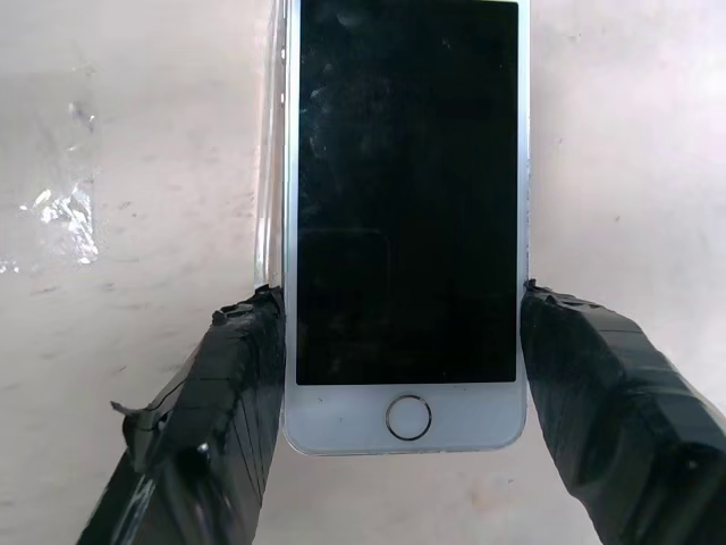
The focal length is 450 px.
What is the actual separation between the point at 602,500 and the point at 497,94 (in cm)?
7.9

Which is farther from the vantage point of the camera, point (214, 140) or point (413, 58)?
point (214, 140)

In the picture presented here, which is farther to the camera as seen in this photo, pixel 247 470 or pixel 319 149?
pixel 319 149

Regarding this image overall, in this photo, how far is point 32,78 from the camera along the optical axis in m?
0.119

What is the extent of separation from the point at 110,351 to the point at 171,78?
0.076 meters

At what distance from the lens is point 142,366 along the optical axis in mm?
117

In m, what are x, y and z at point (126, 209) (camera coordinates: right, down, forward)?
(-0.063, -0.017, 0.120)

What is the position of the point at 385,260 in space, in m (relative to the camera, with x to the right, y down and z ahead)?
(0.006, -0.002, 0.096)

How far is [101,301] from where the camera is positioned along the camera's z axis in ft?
0.386

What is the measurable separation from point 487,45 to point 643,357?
7.1 cm

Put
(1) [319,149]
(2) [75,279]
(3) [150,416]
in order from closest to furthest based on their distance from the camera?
(3) [150,416]
(1) [319,149]
(2) [75,279]

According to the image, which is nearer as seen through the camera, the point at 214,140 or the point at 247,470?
the point at 247,470

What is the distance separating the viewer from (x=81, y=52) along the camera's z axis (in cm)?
12.1

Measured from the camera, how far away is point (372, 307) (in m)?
0.096

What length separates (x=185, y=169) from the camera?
12.3 centimetres

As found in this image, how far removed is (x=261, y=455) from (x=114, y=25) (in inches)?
4.77

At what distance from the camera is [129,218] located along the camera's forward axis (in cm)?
12.0

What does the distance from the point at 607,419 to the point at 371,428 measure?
1.90 inches

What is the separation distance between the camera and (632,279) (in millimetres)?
138

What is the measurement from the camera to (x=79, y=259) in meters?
0.118

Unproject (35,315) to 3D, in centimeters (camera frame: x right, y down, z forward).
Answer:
(-8.4, 1.1, 11.5)

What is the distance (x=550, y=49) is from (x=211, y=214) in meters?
0.113

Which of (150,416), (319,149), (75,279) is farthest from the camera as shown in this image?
(75,279)
